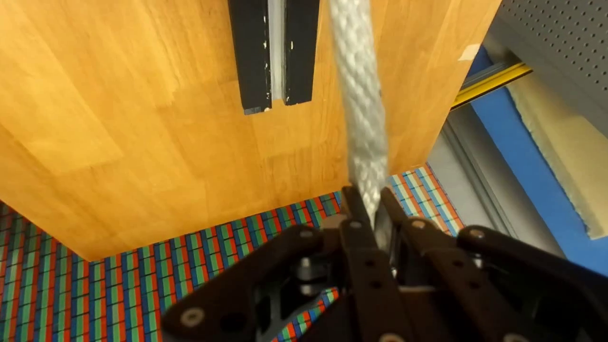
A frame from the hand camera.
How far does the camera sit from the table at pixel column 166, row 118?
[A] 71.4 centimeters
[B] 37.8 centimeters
B

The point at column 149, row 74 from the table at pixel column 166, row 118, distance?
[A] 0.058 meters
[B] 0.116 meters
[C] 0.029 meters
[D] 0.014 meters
A

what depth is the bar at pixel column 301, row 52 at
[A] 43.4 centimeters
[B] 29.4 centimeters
B

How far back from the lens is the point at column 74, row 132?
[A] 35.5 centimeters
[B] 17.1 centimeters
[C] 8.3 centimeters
A

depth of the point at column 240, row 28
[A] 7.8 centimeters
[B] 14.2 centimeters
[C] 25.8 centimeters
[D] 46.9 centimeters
C

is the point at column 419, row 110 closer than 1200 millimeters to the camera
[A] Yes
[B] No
A

